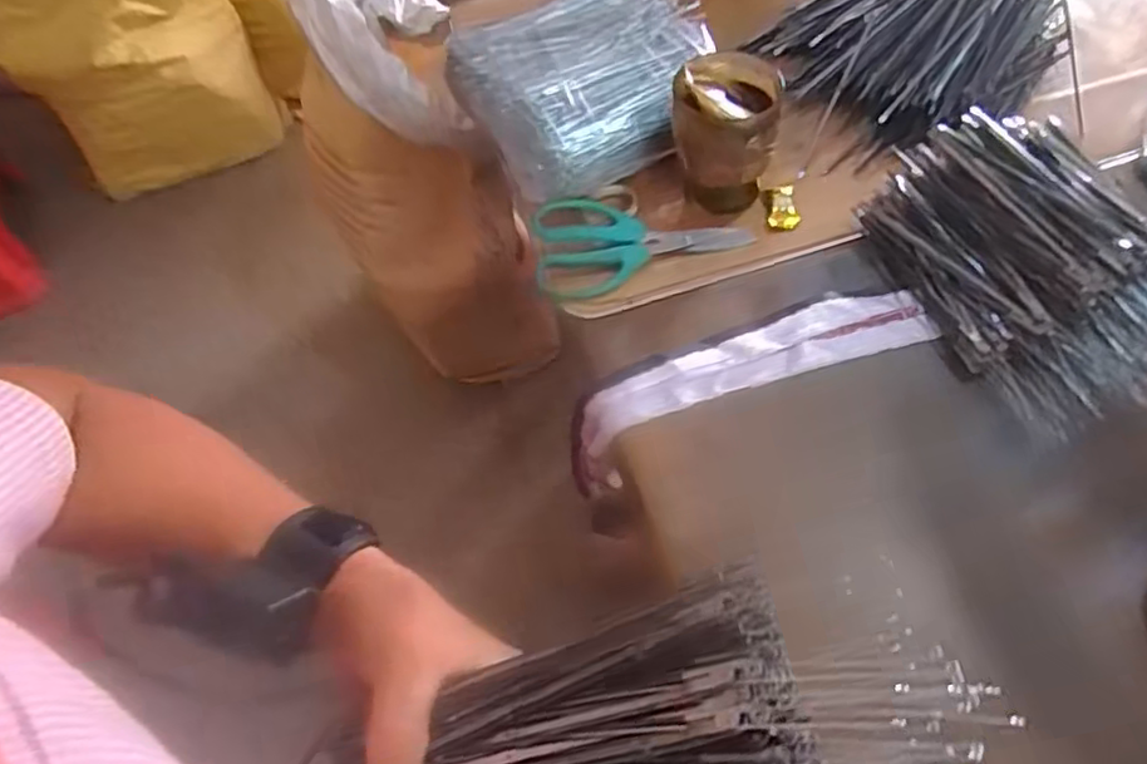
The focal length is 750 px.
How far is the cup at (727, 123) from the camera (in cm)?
64.6
